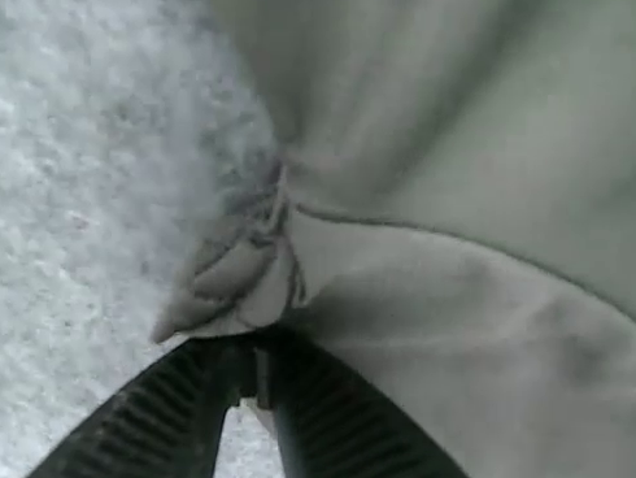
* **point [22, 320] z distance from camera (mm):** 129
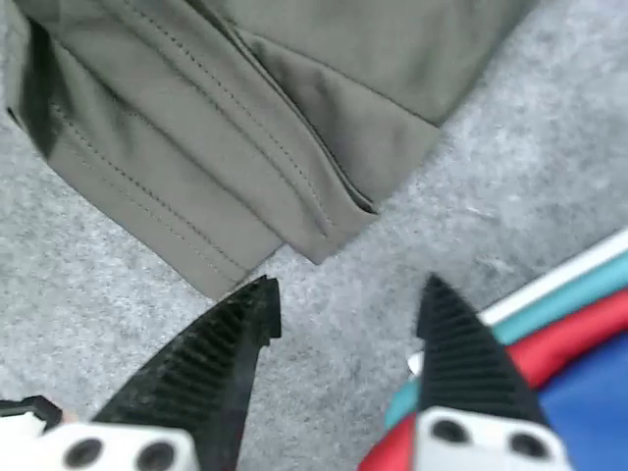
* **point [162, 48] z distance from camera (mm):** 147
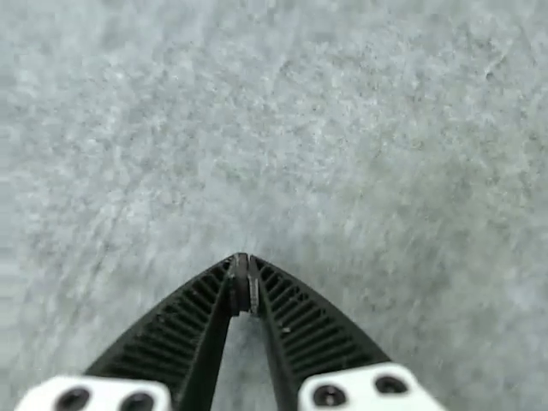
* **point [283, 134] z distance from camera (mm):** 154
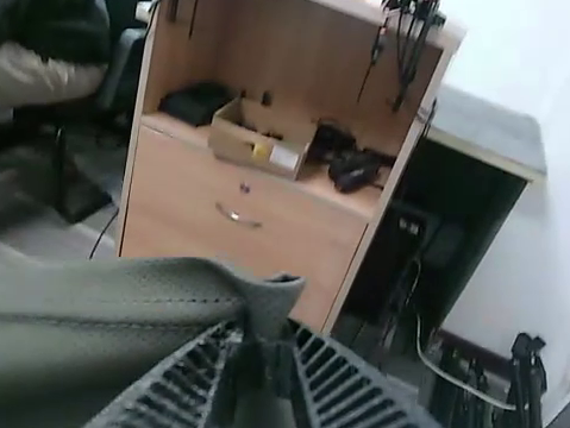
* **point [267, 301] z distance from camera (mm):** 131
